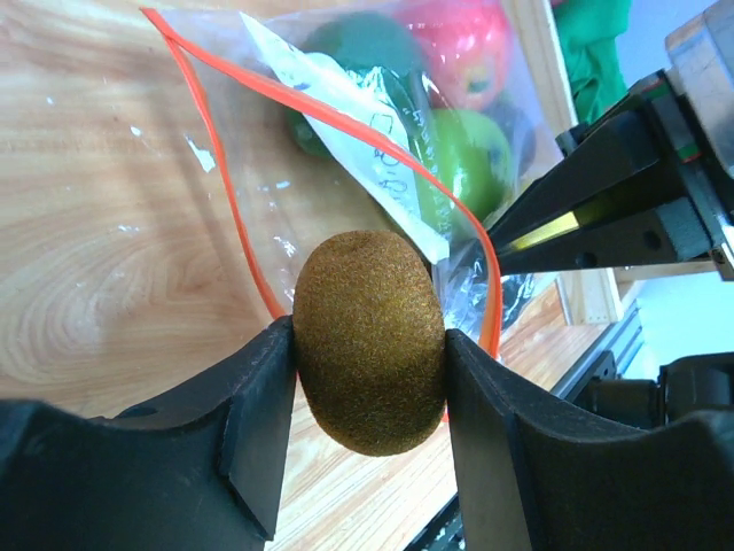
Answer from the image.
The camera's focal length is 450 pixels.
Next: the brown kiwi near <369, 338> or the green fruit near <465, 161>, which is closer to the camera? The brown kiwi is closer to the camera.
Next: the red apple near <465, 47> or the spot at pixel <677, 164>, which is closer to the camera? The spot at pixel <677, 164> is closer to the camera.
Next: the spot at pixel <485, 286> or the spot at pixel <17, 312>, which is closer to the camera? The spot at pixel <17, 312> is closer to the camera.
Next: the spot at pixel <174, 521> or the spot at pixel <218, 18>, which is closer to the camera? The spot at pixel <174, 521> is closer to the camera.
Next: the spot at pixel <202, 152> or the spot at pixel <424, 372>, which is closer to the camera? The spot at pixel <424, 372> is closer to the camera.
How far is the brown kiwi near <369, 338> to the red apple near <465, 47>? approx 19.9 cm
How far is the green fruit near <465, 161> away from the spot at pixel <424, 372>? Roughly 14.2 cm.
